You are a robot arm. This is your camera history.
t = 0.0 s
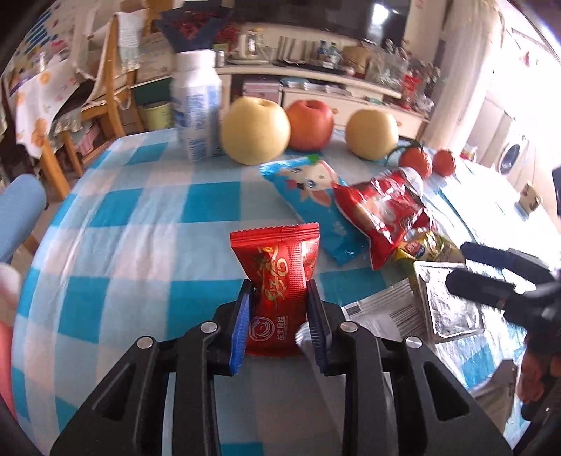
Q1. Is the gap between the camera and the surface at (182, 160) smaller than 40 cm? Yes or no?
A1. yes

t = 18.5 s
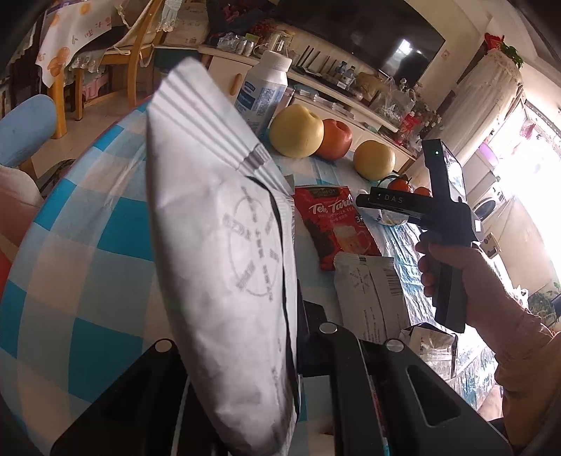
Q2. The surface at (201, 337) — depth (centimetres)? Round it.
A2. 4 cm.

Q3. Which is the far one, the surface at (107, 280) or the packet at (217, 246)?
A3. I'd go with the surface at (107, 280).

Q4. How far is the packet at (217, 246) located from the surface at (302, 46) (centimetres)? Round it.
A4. That's roughly 163 cm.

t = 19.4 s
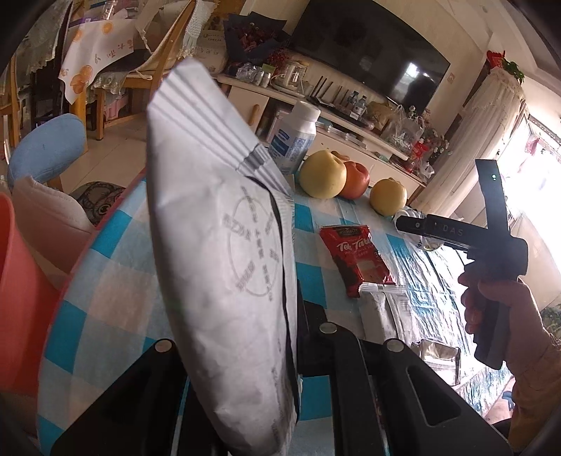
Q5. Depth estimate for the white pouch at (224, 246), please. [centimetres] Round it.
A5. Roughly 5 cm.

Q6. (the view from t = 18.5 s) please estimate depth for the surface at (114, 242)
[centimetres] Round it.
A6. About 13 cm.

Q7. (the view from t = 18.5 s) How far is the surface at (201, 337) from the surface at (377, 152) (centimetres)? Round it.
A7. About 39 cm, straight-line.

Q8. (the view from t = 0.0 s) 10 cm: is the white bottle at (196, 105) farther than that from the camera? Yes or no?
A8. yes

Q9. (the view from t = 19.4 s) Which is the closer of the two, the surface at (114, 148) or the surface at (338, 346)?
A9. That's the surface at (338, 346).

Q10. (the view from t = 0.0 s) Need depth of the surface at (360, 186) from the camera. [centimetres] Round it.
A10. 18 cm from the camera.

